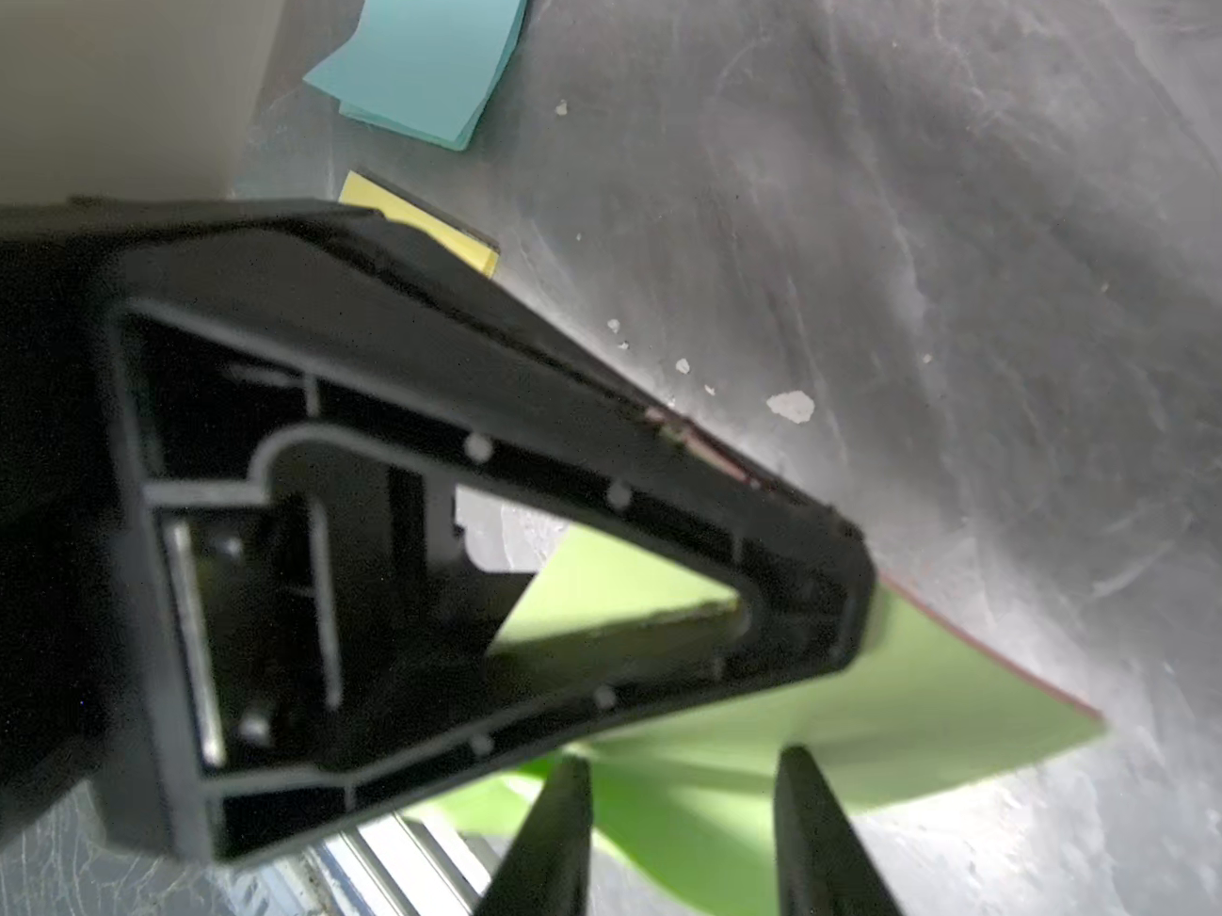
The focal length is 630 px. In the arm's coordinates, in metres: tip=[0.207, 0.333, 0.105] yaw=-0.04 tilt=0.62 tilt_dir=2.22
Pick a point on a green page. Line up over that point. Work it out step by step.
Green page: pixel (929, 715)
Where the gripper would land: (802, 616)
Gap right in the picture ≈ 0.036 m
Gap up in the picture ≈ 0.015 m, ignoring height (the point only appears below the landing spot because of the viewpoint)
Picture right, in the arm's axes = (cos(yaw), sin(yaw)) = (cos(-0.04), sin(-0.04)) = (0.999, -0.040)
Picture up, in the arm's axes = (-sin(yaw), cos(yaw)) = (0.040, 0.999)
Move = gap right × picture right + gap up × picture up = 0.036 × (0.999, -0.040) + 0.015 × (0.040, 0.999) = (0.037, 0.014) m
Goal = tip + move = (0.207, 0.333) + (0.037, 0.014) = (0.244, 0.347) m
Length of the move = √(0.037² + 0.014²) = 0.040 m
Lined up already (within 0.02 m)? 0.040 ≥ 0.02, so no
